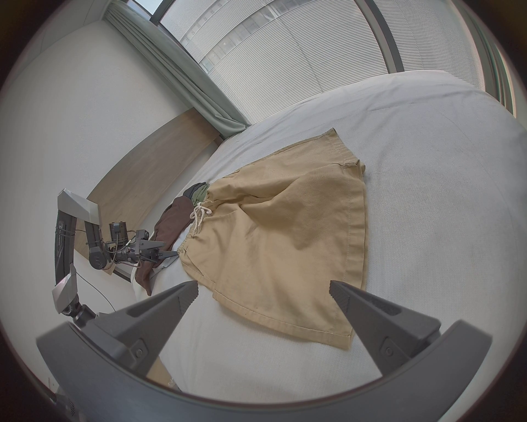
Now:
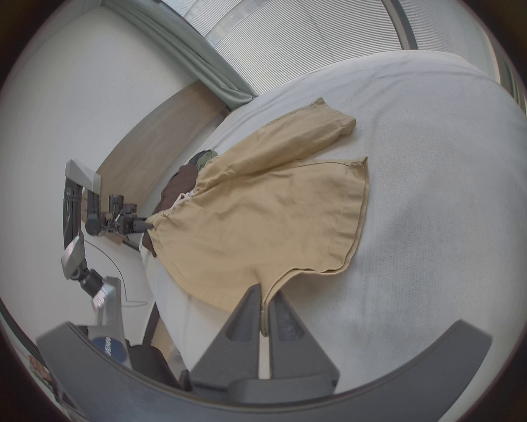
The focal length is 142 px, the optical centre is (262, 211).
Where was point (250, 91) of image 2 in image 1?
[243, 120]
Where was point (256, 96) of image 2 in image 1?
[249, 125]
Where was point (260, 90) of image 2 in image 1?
[252, 120]
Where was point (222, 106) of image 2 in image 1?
[216, 135]
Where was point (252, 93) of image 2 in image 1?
[245, 122]
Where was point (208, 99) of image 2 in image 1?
[202, 127]
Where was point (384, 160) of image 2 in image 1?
[392, 214]
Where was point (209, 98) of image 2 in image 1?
[204, 126]
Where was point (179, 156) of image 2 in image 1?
[173, 185]
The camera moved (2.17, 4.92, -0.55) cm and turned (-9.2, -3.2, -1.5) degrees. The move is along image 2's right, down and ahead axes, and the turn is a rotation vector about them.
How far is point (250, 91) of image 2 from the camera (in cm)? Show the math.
In image 1: (243, 120)
Lens distortion: too large to triangulate
Estimated depth ≈ 103.0 cm
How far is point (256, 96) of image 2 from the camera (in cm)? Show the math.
In image 1: (249, 125)
Lens distortion: too large to triangulate
Estimated depth ≈ 106.5 cm
